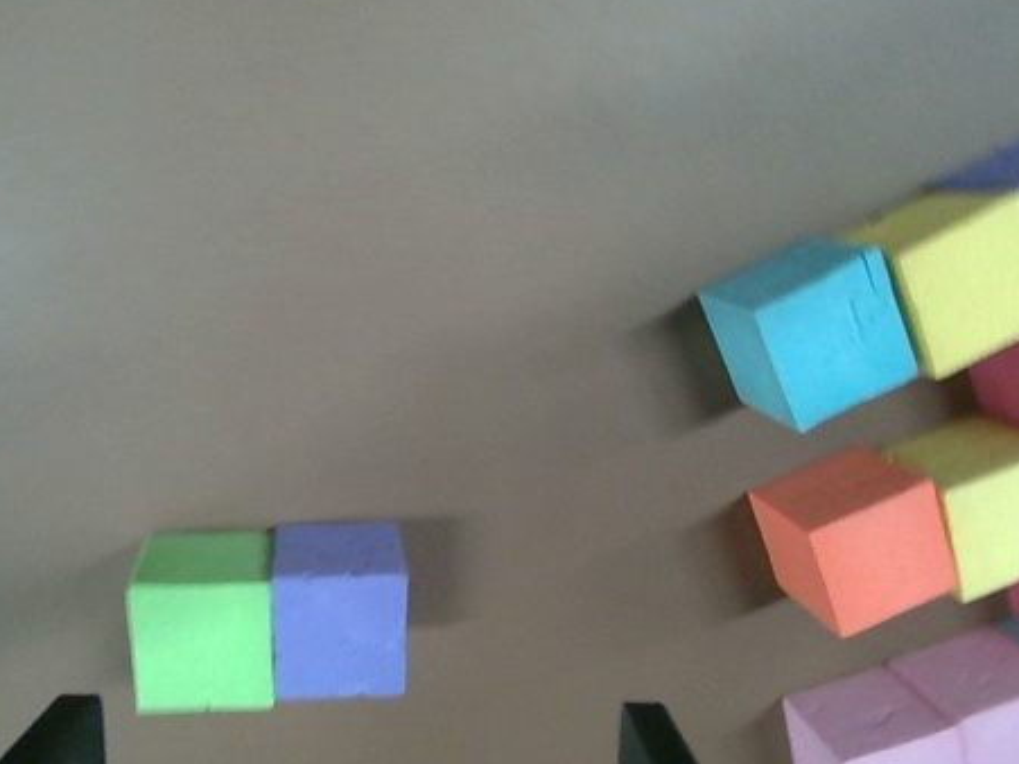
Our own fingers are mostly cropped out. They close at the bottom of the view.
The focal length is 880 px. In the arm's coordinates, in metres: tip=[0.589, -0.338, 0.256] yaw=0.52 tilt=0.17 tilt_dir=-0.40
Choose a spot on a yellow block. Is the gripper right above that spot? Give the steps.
Yellow block: pixel (965, 258)
Going straight down, the gripper lands at: (338, 425)
Gap right in the image ~ 0.267 m
Gap up in the image ~ 0.074 m
Image right, in the arm's axes = (cos(yaw), sin(yaw)) = (cos(0.52), sin(0.52)) = (0.868, 0.497)
Image up, in the arm's axes = (-sin(yaw), cos(yaw)) = (-0.497, 0.868)
Move = gap right * image right + gap up * image up = 0.267 * (0.868, 0.497) + 0.074 * (-0.497, 0.868) = (0.195, 0.197) m
Goal = tip + move = (0.589, -0.338) + (0.195, 0.197) = (0.784, -0.141) m
Length of the move = sqrt(0.195**2 + 0.197**2) = 0.277 m
Lined up (within 0.02 m)? 0.277 >= 0.02, so no
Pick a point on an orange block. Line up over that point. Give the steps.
Orange block: pixel (850, 527)
Going straight down, the gripper lands at: (338, 425)
Gap right in the image ~ 0.230 m
Gap up in the image ~ -0.047 m
Image right, in the arm's axes = (cos(yaw), sin(yaw)) = (cos(0.52), sin(0.52)) = (0.868, 0.497)
Image up, in the arm's axes = (-sin(yaw), cos(yaw)) = (-0.497, 0.868)
Move = gap right * image right + gap up * image up = 0.230 * (0.868, 0.497) + (-0.047) * (-0.497, 0.868) = (0.223, 0.074) m
Goal = tip + move = (0.589, -0.338) + (0.223, 0.074) = (0.812, -0.264) m
Length of the move = sqrt(0.223**2 + 0.074**2) = 0.235 m
Already lined up (within 0.02 m)? 0.235 >= 0.02, so no
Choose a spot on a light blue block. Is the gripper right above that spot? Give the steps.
Light blue block: pixel (810, 331)
Going straight down, the gripper lands at: (338, 425)
Gap right in the image ~ 0.201 m
Gap up in the image ~ 0.045 m
Image right, in the arm's axes = (cos(yaw), sin(yaw)) = (cos(0.52), sin(0.52)) = (0.868, 0.497)
Image up, in the arm's axes = (-sin(yaw), cos(yaw)) = (-0.497, 0.868)
Move = gap right * image right + gap up * image up = 0.201 * (0.868, 0.497) + 0.045 * (-0.497, 0.868) = (0.152, 0.139) m
Goal = tip + move = (0.589, -0.338) + (0.152, 0.139) = (0.741, -0.199) m
Length of the move = sqrt(0.152**2 + 0.139**2) = 0.206 m
Lined up (within 0.02 m)? 0.206 >= 0.02, so no
